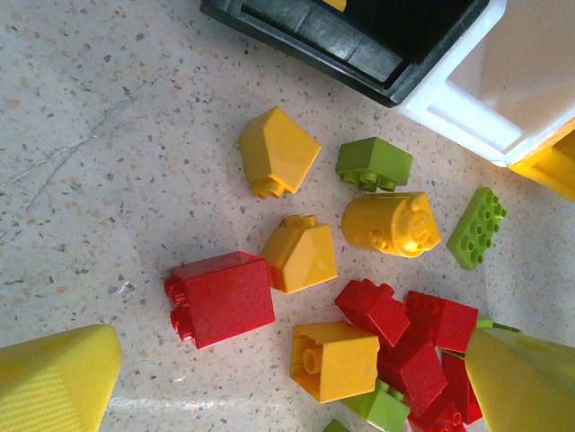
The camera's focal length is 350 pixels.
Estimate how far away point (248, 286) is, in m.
0.160
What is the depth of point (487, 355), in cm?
8.4
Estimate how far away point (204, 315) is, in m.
0.150
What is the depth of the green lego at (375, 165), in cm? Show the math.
Physical size ≈ 4.5 cm
Edge pixels: (339, 150), (408, 179)
Size in pixels = √((408 − 339)² + (179 − 150)²) = 75 px
Distance from the camera = focal length × physical size / size in pixels = 350 × 4.5 / 75 = 21.0 cm
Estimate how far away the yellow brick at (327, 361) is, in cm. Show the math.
Physical size ≈ 4.8 cm
Edge pixels: (292, 361), (375, 361)
Size in pixels = 375 − 292 = 83 px
Distance from the camera = focal length × physical size / size in pixels = 350 × 4.8 / 83 = 20.2 cm
